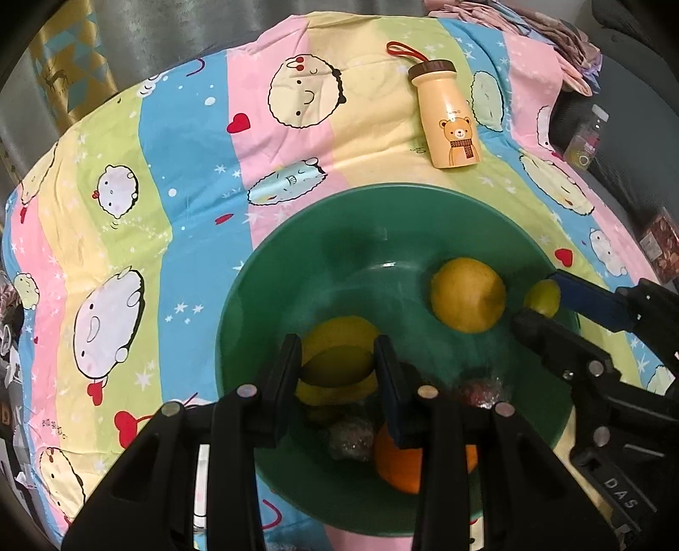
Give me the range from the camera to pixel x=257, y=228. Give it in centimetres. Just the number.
26.8
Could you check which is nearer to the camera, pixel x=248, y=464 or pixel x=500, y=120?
pixel x=248, y=464
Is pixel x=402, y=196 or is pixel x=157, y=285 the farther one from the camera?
pixel x=157, y=285
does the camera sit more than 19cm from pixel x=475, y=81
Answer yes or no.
Yes
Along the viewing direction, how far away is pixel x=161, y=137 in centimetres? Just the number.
22.3
